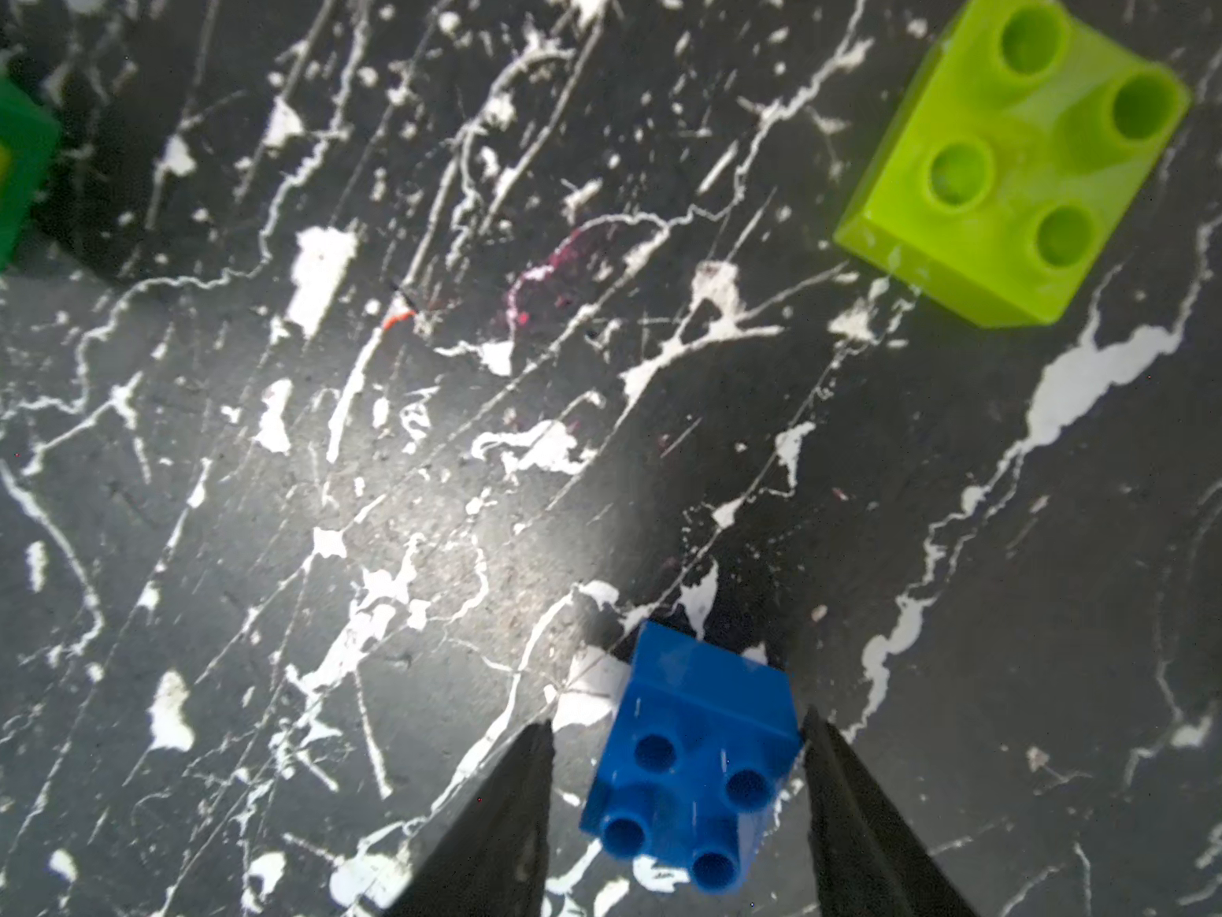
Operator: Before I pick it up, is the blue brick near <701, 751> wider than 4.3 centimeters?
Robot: Nope.
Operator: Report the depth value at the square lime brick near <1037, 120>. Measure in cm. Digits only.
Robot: 7
